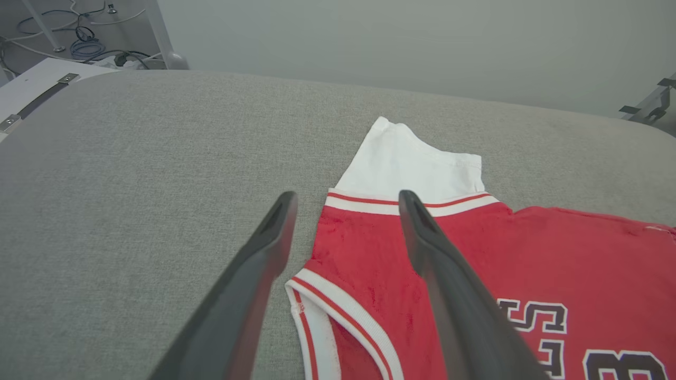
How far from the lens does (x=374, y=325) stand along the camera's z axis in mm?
168

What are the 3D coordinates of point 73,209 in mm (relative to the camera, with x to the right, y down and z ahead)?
(-213, 24, 199)

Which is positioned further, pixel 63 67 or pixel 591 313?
pixel 63 67

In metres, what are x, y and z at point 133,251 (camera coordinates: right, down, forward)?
(-0.149, 0.053, 0.185)

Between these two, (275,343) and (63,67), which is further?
(63,67)

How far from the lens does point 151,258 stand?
18.3cm

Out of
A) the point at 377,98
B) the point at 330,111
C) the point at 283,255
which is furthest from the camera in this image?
the point at 377,98

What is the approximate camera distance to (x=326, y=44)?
529mm

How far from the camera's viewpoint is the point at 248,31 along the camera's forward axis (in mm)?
510

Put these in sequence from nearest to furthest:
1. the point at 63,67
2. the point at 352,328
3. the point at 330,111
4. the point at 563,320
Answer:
the point at 352,328 → the point at 563,320 → the point at 330,111 → the point at 63,67

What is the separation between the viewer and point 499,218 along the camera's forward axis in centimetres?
23.9

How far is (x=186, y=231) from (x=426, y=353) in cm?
19.4

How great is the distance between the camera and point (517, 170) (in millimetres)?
290

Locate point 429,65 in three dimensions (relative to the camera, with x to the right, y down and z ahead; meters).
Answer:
(0.205, -0.255, 0.562)

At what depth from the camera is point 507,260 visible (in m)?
0.218

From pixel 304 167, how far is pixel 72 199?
0.196 meters

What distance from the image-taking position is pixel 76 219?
19.4cm

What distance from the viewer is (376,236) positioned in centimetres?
21.3

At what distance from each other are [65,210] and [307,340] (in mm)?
218

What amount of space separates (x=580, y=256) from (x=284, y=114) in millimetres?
330

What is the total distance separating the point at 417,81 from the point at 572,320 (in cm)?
52.8

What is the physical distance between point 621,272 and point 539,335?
126mm
